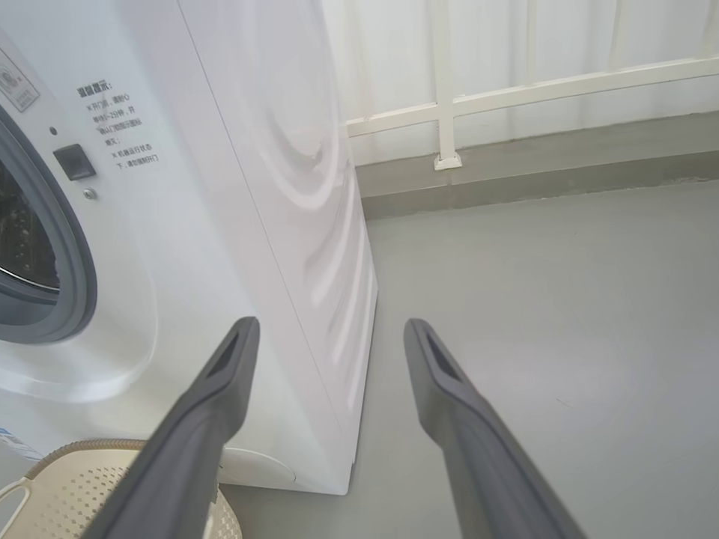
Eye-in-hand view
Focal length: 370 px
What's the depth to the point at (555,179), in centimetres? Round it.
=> 102
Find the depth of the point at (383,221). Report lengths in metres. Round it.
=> 1.14
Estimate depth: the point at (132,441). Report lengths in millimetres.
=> 428
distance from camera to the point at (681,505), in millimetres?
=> 405
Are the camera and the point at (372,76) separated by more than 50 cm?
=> Yes
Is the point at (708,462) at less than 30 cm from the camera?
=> No
